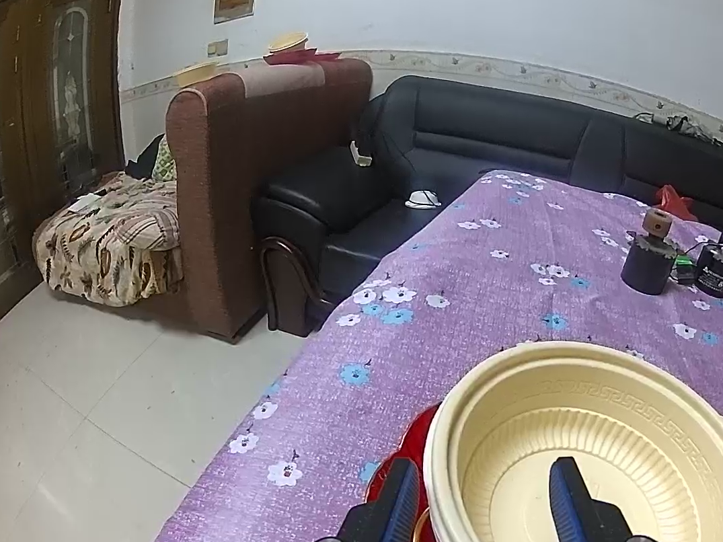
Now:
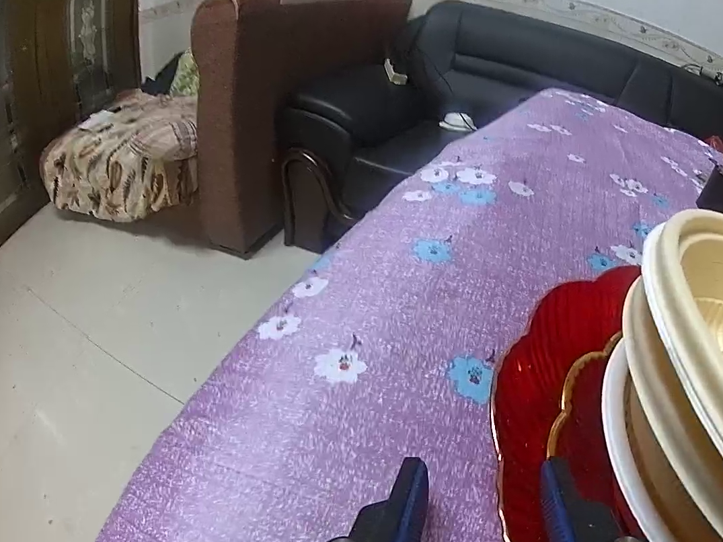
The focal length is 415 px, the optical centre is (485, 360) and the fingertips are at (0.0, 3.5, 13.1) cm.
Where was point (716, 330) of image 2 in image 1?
[560, 431]
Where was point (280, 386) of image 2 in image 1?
[244, 489]
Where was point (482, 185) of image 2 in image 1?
[403, 303]
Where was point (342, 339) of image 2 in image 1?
[286, 453]
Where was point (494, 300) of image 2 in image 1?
[401, 412]
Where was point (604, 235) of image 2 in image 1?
[513, 333]
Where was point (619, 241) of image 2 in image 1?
[526, 336]
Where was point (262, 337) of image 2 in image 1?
[232, 452]
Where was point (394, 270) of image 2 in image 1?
[325, 394]
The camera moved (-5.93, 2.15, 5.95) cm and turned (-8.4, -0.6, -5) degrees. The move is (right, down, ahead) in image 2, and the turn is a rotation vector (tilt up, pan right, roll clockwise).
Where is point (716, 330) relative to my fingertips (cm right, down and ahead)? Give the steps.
In image 1: (560, 431)
Lens distortion: too large to triangulate
Depth ≈ 15.4 cm
Right of the camera ≈ 9.7 cm
Down from the camera ≈ -1.3 cm
From the fingertips = (right, down, depth) - fingertips = (9.7, -1.3, 15.4) - (0.0, 3.5, 13.1) = (9.7, -4.8, 2.3) cm
Would the fingertips close on that exact spot? no
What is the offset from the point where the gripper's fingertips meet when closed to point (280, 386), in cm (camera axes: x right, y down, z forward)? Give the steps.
In image 1: (244, 489)
Lens distortion: too large to triangulate
Depth ≈ 15.4 cm
Right of the camera ≈ -8.4 cm
Down from the camera ≈ 1.1 cm
From the fingertips = (right, down, depth) - fingertips = (-8.4, 1.1, 15.4) - (0.0, 3.5, 13.1) = (-8.4, -2.4, 2.3) cm
Would the fingertips close on that exact spot? no
